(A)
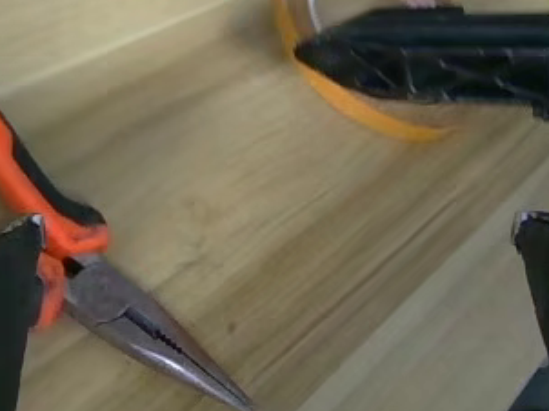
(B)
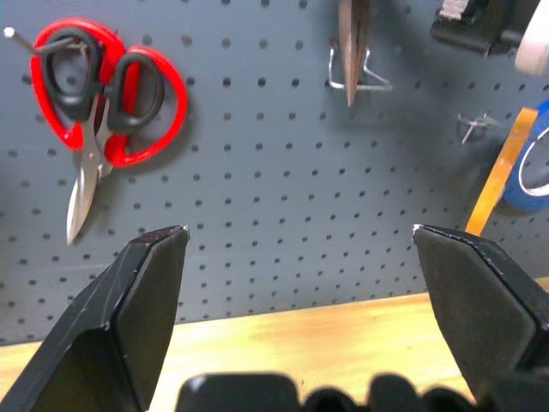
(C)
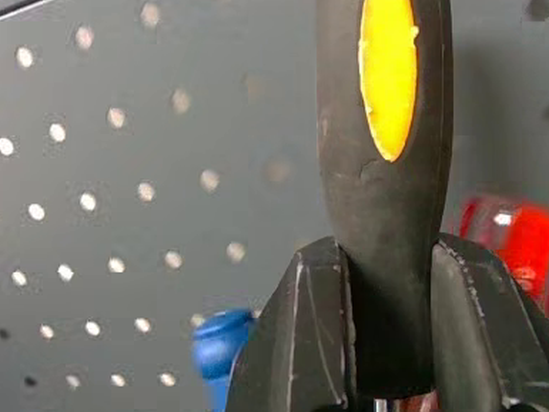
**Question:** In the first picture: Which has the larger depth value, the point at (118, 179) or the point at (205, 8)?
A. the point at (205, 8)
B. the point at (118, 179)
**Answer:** A

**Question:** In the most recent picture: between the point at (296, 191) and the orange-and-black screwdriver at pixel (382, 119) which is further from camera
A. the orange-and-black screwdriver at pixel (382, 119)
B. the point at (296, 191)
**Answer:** B

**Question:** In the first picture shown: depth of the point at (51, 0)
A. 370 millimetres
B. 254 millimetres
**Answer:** B

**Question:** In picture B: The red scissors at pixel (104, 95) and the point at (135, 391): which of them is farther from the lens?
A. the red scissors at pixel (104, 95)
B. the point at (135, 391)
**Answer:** A

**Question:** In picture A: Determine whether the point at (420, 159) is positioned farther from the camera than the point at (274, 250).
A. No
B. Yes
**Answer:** B

